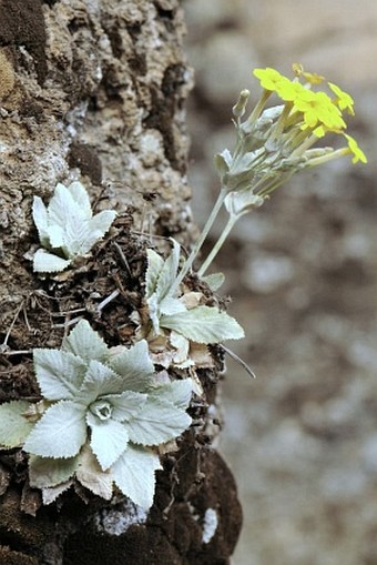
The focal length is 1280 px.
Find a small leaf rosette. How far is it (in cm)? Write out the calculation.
Position in the image: (67, 228)
Endpoints: (42, 272), (85, 190)
Span in pixels = √((85 − 42)² + (272 − 190)²) = 93 px
Real span ≈ 2.8 cm
Distance = focal length × real span / span in pixels = 1280 × 2.8 / 93 = 38.5 cm
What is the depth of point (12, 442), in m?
0.370
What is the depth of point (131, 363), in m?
0.368
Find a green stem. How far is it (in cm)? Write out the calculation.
Position in the image: (200, 240)
Endpoints: (172, 294), (225, 188)
Span in pixels = √((225 − 172)² + (294 − 188)²) = 119 px
Real span ≈ 3.6 cm
Distance = focal length × real span / span in pixels = 1280 × 3.6 / 119 = 38.7 cm
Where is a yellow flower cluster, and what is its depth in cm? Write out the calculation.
Position in the image: (312, 104)
Endpoints: (255, 69), (366, 158)
Span in pixels = √((366 − 255)² + (158 − 69)²) = 142 px
Real span ≈ 4.1 cm
Distance = focal length × real span / span in pixels = 1280 × 4.1 / 142 = 37.0 cm
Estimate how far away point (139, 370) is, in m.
0.369
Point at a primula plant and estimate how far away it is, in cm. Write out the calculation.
Position in the image: (276, 144)
Endpoints: (179, 282), (329, 82)
Span in pixels = √((329 − 179)² + (282 − 82)²) = 250 px
Real span ≈ 7.5 cm
Distance = focal length × real span / span in pixels = 1280 × 7.5 / 250 = 38.4 cm
